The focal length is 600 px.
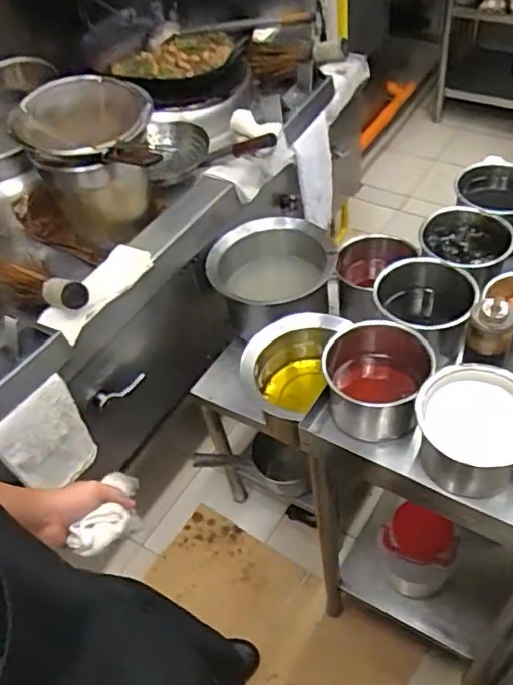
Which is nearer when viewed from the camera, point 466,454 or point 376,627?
point 466,454

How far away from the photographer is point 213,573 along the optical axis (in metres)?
1.468

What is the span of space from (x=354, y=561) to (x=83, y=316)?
745 mm

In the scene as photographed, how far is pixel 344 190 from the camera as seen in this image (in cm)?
229.3

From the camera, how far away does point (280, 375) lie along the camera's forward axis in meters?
1.182

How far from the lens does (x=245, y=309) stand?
1298mm

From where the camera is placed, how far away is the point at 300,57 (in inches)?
61.92

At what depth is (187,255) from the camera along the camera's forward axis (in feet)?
4.115

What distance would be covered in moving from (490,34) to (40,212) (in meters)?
2.042

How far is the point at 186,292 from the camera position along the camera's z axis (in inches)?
52.90

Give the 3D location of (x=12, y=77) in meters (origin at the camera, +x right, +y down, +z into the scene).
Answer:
(-0.539, -0.583, 1.459)

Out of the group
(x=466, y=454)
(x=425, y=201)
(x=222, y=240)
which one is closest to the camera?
(x=466, y=454)

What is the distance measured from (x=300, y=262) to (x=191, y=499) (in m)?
0.693

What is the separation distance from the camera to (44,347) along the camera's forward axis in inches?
40.20

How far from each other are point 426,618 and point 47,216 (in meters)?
1.128

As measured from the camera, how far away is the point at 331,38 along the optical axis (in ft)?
5.094

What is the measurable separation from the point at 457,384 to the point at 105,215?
29.80 inches

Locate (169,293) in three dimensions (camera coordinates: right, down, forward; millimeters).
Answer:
(-187, -102, 1341)

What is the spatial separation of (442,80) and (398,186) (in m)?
0.586

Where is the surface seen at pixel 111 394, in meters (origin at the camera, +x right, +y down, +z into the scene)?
(-0.273, 0.101, 1.165)

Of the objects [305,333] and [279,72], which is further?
[279,72]

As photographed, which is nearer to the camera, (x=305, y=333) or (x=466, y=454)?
(x=466, y=454)

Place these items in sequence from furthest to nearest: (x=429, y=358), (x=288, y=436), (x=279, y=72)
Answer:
(x=279, y=72) → (x=288, y=436) → (x=429, y=358)
